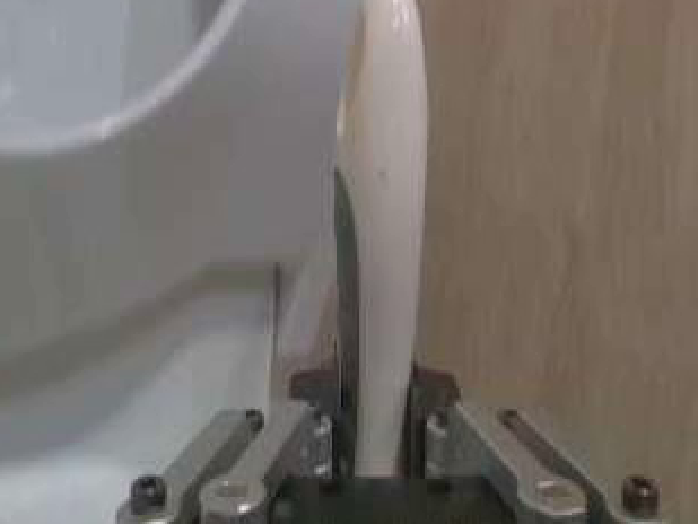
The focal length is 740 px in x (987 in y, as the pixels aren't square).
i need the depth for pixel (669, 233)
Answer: 553 millimeters
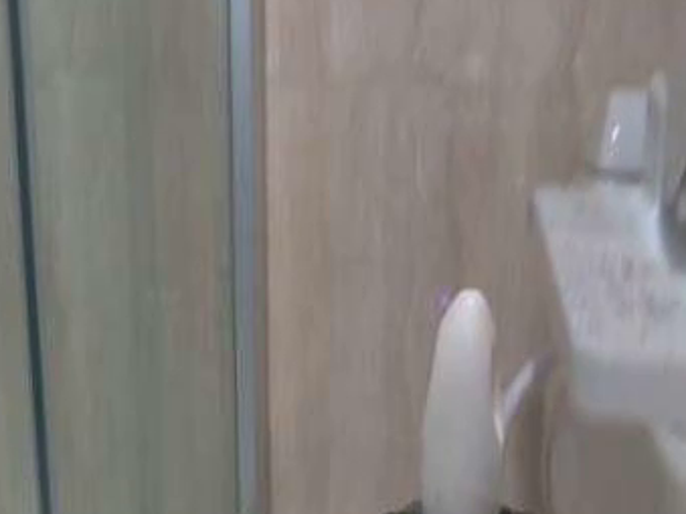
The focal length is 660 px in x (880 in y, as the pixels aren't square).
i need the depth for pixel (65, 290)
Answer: 518 millimeters
